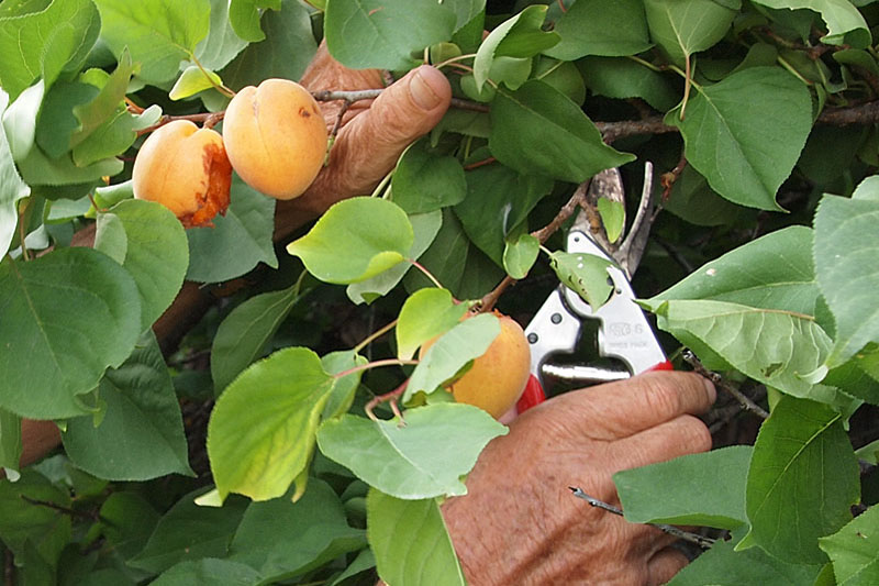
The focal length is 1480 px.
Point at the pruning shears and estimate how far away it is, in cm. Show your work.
Location: (609, 317)
Edges: (538, 402), (648, 163)
Span in the image = sqrt((648 - 538)^2 + (402 - 163)^2) = 263 px
True span: about 11.7 cm
Depth = focal length * true span / span in the image = 1480 * 11.7 / 263 = 65.8 cm
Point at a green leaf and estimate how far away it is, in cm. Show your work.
Location: (412, 449)
Edges: (324, 453), (504, 433)
Span in the image = sqrt((504 - 324)^2 + (453 - 433)^2) = 181 px
True span: about 6.2 cm
Depth = focal length * true span / span in the image = 1480 * 6.2 / 181 = 50.7 cm
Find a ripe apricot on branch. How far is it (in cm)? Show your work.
Location: (276, 137)
Edges: (263, 81), (290, 198)
Span in the image = sqrt((290 - 263)^2 + (198 - 81)^2) = 120 px
True span: about 4.9 cm
Depth = focal length * true span / span in the image = 1480 * 4.9 / 120 = 60.4 cm
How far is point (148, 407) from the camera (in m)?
0.642
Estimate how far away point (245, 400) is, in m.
0.521
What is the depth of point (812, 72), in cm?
61.5
